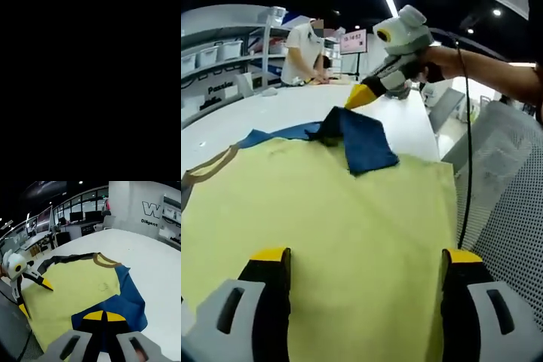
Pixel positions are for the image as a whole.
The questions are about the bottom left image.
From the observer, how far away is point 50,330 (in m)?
0.150

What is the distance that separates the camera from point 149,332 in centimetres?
10.8

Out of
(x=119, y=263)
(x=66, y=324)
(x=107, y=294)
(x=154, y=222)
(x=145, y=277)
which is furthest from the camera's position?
(x=154, y=222)

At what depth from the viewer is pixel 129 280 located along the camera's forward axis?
0.241 metres

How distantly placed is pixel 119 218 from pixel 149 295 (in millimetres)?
2518

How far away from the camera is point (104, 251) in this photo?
0.433 m

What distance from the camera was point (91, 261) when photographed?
35.7cm

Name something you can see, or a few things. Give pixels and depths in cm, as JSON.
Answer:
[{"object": "yellow shirt", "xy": [71, 290], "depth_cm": 24.7}, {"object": "blue sleeve", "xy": [128, 301], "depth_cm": 18.4}]

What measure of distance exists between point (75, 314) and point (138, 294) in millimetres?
186

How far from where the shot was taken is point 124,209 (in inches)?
64.74

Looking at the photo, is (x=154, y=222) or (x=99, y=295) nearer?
(x=99, y=295)

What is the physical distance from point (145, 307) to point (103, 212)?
271.0cm

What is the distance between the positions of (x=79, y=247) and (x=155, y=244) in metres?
0.658

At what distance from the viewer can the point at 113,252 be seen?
16.25 inches

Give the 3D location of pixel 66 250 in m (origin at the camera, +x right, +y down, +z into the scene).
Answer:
(-0.161, -0.135, 0.499)

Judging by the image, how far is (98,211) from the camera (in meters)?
2.510

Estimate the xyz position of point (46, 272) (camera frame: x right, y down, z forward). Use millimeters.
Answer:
(-199, 2, 324)

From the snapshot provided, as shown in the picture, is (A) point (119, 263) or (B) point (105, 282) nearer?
(B) point (105, 282)
